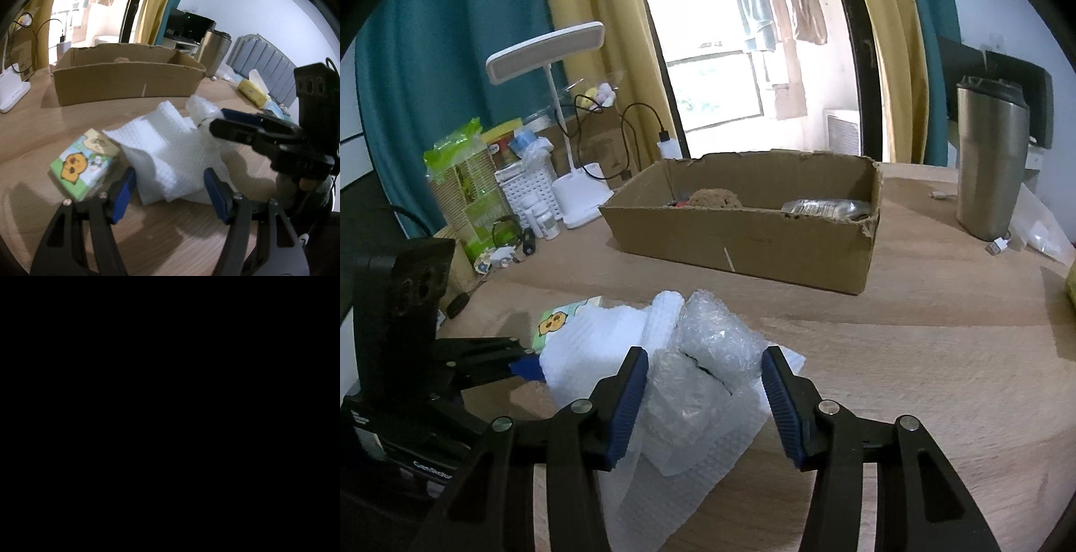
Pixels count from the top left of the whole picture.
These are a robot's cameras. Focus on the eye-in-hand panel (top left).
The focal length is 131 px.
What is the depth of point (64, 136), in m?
0.127
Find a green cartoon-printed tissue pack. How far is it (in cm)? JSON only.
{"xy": [85, 161], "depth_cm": 9.5}
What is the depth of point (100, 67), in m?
0.134
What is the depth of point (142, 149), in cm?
11.8
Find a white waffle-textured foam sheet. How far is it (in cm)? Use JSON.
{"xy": [168, 148], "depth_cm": 12.7}
